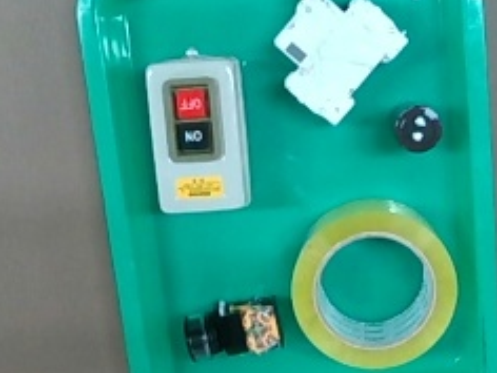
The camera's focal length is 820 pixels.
So between the green tray @ (222, 1) and the tape, which one is the smaller item in reality?
1. the tape 2. the green tray
1
Given the tape, is the green tray @ (222, 1) left or right of it in the image?
1. left 2. right
1
To place the white breaker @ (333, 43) at the green tray @ (222, 1), which direction across the image would it travel, left or right?
1. right 2. left
2
Direction check: does moving the white breaker to the black button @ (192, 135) mean going left or right in the image?
1. right 2. left
2
Considering only the vertical axis of the image, is the tape down or up from the black button?
1. up 2. down
2
